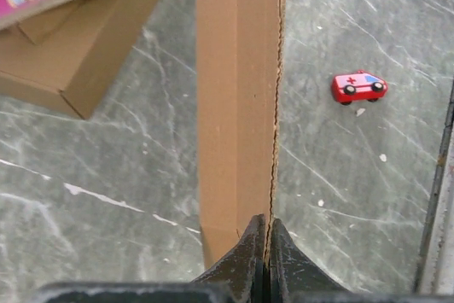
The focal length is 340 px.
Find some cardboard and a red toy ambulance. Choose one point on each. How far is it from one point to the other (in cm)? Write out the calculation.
Cardboard: at (64, 73), depth ≈ 36.9 cm
Red toy ambulance: at (360, 85), depth ≈ 44.6 cm
Offset across the image ≈ 35.0 cm
Depth offset = 44.6 - 36.9 = 7.7 cm
Distance = sqrt(offset across the image^2 + depth offset^2) = sqrt(35.0^2 + 7.7^2) = 35.8 cm
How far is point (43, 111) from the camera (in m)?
0.419
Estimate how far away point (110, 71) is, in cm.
42.9
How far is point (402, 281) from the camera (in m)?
0.396
